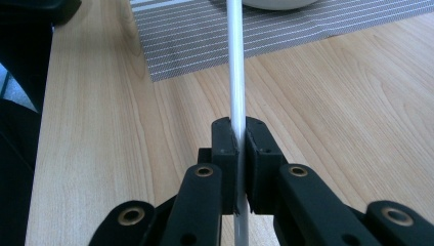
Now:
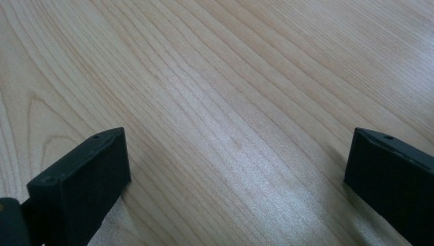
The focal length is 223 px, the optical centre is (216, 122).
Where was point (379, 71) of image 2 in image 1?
out of view
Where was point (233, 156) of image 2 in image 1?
out of view
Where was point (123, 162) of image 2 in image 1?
on the gripper
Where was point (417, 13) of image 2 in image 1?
out of view
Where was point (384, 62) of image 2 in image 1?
out of view
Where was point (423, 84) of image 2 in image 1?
out of view
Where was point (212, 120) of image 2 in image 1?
out of view
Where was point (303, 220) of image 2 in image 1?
out of view
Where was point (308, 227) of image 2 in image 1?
out of view
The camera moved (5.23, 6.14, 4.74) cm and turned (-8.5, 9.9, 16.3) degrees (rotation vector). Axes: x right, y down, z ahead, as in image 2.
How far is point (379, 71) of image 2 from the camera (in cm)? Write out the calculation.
Same point in image 1: out of view, so can't triangulate
Depth by eye ≈ 12.1 cm
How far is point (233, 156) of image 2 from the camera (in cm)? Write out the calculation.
Same point in image 1: out of view, so can't triangulate
Depth by eye ≈ 10.1 cm
